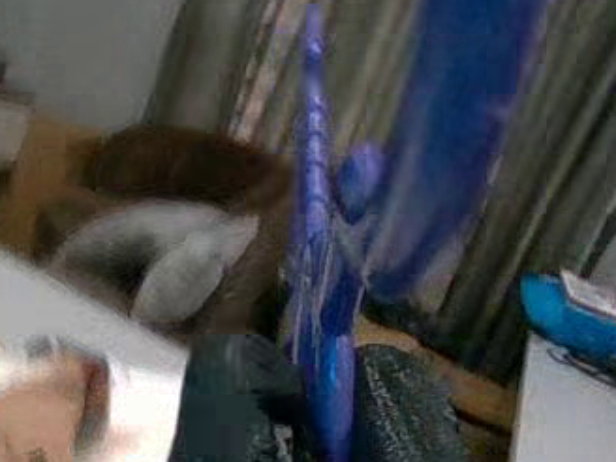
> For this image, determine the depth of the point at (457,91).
About 64 mm from the camera.
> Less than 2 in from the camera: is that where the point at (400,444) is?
no
